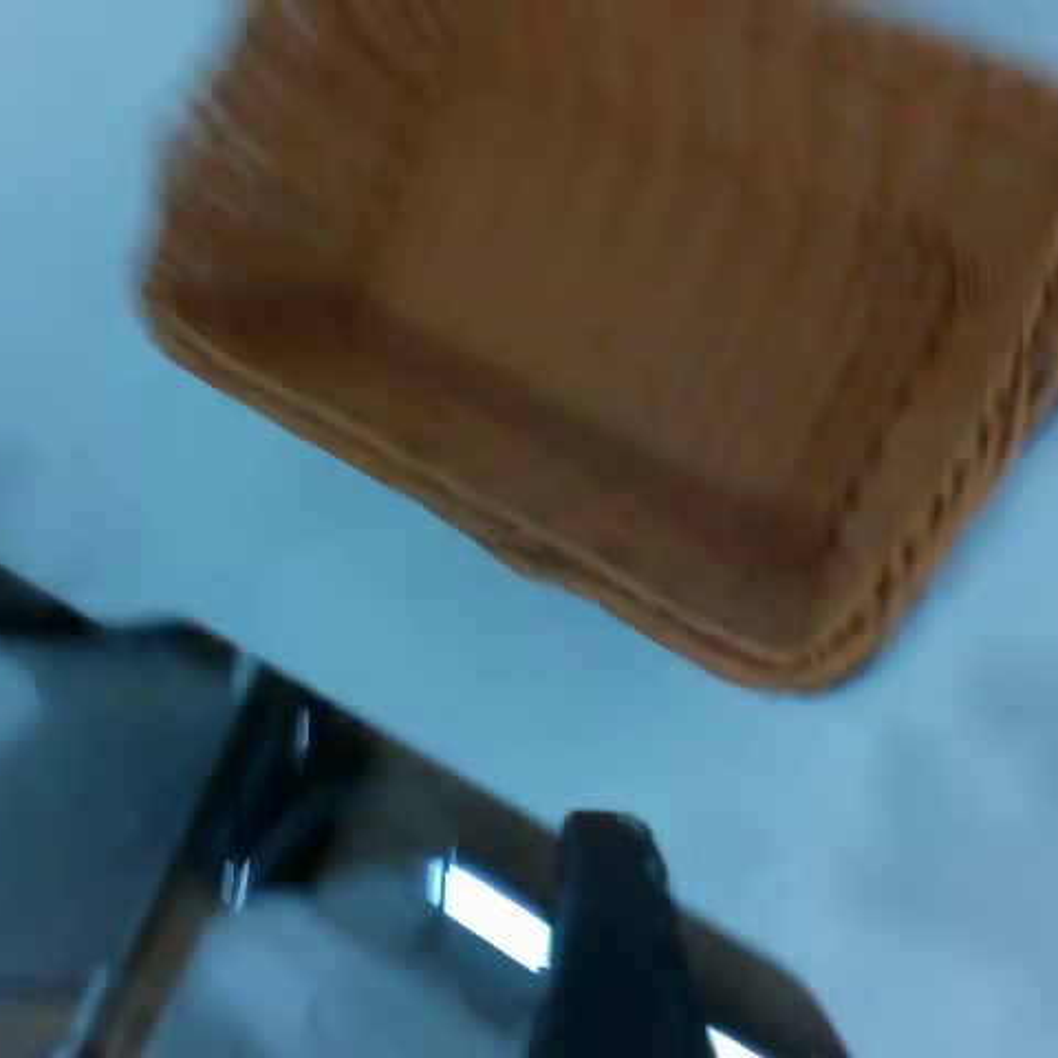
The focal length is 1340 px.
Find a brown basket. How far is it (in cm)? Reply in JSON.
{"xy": [651, 309], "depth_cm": 57.4}
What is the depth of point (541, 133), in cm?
59.7
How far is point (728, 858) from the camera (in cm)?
55.7
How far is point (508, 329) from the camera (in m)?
0.60
